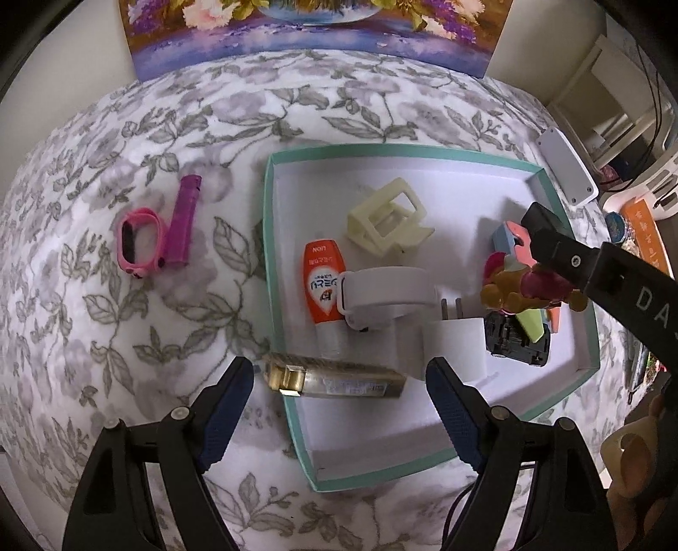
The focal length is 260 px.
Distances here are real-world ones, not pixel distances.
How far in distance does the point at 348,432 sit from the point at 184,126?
1.062 feet

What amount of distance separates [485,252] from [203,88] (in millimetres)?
378

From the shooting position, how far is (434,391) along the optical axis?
0.336 ft

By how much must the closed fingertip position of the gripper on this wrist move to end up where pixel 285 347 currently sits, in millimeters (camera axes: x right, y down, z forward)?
(-34, 2, 34)

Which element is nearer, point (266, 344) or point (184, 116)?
point (266, 344)

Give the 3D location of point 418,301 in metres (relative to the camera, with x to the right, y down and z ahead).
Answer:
(0.043, 0.005, 0.135)

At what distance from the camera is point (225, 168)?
0.196 meters

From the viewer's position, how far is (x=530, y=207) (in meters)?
0.192

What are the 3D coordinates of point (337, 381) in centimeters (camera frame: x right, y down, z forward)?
(0.0, 4.7, 13.1)

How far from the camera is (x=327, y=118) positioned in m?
0.219

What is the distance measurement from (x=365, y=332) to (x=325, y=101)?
23.9cm

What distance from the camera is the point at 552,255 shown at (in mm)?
92

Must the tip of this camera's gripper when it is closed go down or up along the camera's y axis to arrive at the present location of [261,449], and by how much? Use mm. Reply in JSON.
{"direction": "down", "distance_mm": 75}

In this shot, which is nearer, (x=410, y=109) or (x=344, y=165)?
(x=344, y=165)

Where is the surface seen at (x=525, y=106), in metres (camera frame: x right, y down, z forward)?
(0.340, -0.336, 0.287)

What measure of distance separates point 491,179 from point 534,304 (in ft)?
0.562

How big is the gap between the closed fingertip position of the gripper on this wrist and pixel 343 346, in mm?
29

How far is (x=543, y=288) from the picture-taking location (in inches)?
4.09

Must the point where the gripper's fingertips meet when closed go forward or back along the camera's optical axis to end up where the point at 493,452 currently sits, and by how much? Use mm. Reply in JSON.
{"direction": "back", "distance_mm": 78}

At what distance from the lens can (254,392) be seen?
16.0cm

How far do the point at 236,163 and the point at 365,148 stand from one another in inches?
4.45

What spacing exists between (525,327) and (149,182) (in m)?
0.346

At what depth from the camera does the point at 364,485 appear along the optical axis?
0.406 feet

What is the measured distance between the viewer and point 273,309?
152 mm

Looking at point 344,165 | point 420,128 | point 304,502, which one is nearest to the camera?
point 304,502

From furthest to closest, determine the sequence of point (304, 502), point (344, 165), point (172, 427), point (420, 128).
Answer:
point (420, 128) > point (344, 165) > point (304, 502) > point (172, 427)

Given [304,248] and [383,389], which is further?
[304,248]
